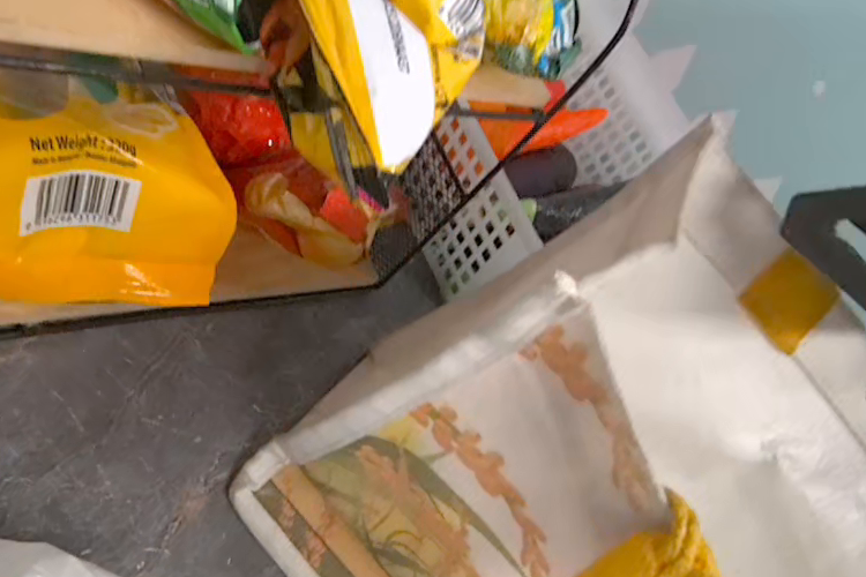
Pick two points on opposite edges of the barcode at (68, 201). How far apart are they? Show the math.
True size ~ 4.4 cm
Edges: (22, 204), (137, 199)
Size in the image = sqrt((137 - 22)**2 + (204 - 199)**2) = 115 px
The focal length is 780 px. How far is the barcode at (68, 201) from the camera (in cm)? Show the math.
Depth = focal length * true size / size in the image = 780 * 4.4 / 115 = 29.8 cm
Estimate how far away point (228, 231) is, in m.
0.334
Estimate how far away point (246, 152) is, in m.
0.389
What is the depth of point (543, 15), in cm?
30.2
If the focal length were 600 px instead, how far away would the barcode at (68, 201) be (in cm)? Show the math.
Depth = focal length * true size / size in the image = 600 * 4.4 / 115 = 23.0 cm
